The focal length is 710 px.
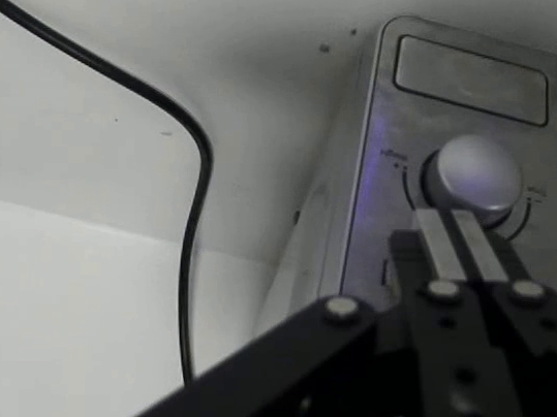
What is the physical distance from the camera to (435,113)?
0.25 m

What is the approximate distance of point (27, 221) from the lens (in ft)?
1.75

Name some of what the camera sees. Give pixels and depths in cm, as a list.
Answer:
- knob (477, 172): 22.8 cm

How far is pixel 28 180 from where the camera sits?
49.7 cm

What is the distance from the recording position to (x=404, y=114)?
0.25m

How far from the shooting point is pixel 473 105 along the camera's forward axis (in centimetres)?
25.4

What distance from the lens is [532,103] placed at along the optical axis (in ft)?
0.85

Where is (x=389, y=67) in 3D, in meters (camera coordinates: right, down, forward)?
(0.041, -0.052, 0.257)

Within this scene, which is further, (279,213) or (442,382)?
(279,213)

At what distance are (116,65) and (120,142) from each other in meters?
0.08

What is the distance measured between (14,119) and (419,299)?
0.36 metres

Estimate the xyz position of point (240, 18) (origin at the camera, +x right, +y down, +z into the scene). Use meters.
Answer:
(-0.017, -0.085, 0.312)

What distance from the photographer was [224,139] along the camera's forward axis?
1.319 feet

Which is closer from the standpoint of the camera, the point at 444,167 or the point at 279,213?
the point at 444,167

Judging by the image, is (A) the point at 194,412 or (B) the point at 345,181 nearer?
(A) the point at 194,412

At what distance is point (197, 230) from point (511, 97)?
11.82 inches

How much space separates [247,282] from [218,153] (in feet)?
0.51

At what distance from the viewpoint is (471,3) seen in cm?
27.8
